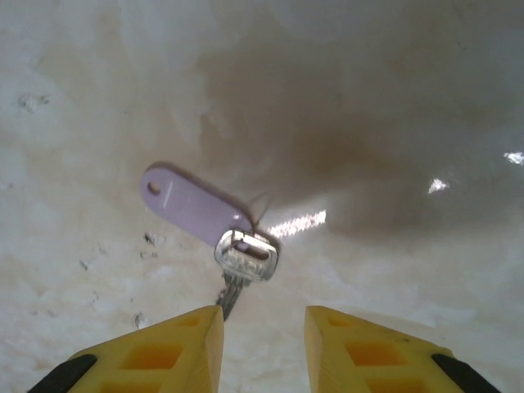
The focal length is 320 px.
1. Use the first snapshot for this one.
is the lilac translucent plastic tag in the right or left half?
left
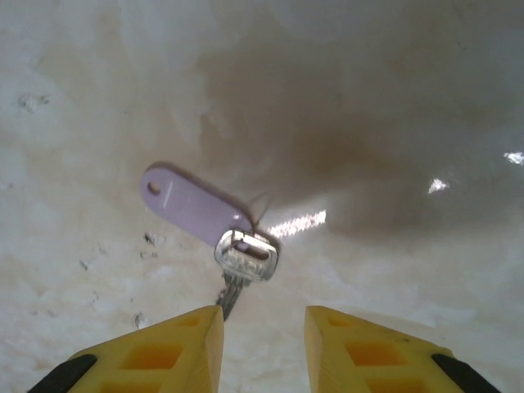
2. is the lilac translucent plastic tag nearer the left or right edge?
left
